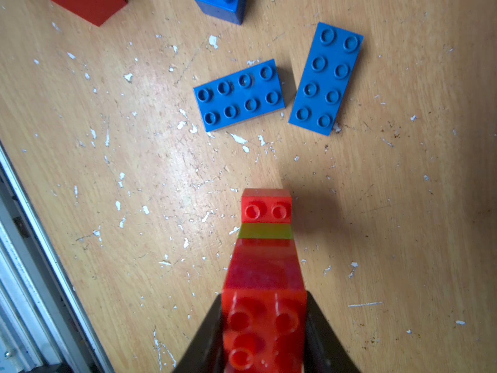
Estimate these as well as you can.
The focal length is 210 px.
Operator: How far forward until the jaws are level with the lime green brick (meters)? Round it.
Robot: ~0.03 metres
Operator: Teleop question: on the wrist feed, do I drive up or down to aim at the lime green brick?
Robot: up
